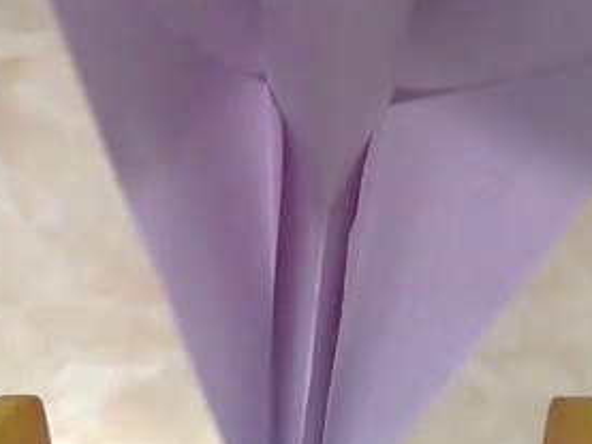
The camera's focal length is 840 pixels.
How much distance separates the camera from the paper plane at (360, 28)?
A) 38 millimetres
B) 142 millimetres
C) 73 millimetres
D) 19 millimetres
B
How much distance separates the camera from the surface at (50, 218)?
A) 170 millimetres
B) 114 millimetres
A
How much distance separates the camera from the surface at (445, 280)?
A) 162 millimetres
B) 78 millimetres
A
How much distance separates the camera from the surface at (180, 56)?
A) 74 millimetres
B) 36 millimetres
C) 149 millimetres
C
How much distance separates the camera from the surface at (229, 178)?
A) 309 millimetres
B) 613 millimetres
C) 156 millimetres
C
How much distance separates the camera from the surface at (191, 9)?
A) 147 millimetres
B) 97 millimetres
A
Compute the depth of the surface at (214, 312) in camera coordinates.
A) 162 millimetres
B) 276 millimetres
A
